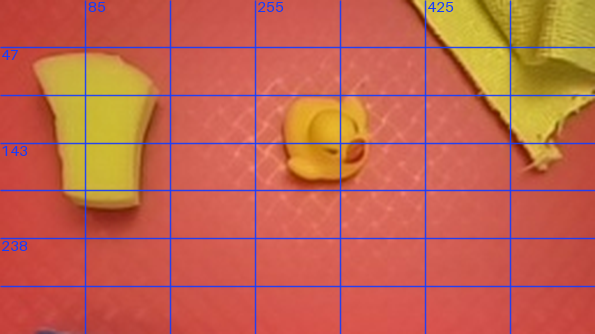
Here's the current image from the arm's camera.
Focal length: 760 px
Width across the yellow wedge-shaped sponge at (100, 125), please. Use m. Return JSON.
{"value_m": 0.035}

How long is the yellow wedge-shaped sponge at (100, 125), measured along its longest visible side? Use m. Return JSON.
{"value_m": 0.058}

